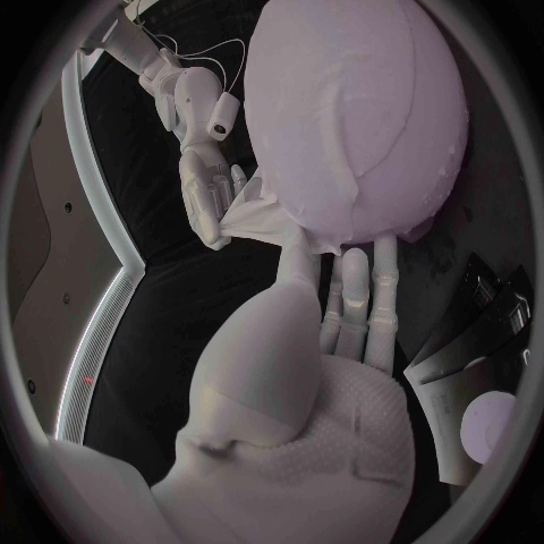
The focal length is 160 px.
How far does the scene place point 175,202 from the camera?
99.9cm

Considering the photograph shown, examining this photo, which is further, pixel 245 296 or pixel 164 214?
pixel 164 214

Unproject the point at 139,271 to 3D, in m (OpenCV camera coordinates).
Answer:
(-1.274, -0.019, 1.130)

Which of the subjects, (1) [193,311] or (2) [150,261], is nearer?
(1) [193,311]

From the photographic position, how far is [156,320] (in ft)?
2.482

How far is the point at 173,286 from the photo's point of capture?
2.979 ft

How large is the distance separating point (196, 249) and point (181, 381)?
0.801m

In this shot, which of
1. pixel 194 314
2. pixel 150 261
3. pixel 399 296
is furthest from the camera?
pixel 150 261

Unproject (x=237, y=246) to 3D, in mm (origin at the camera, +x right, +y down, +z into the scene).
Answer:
(-239, -140, 964)

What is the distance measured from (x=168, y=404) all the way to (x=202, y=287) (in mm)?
517

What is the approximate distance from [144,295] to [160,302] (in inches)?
11.48

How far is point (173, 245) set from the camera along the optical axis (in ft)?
3.918

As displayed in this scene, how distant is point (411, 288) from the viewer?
0.158 metres

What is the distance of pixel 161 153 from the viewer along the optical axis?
0.776 metres

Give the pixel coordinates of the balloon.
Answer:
(357, 115)

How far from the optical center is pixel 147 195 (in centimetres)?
91.3

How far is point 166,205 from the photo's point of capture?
0.997m

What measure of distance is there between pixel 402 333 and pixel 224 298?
694 mm
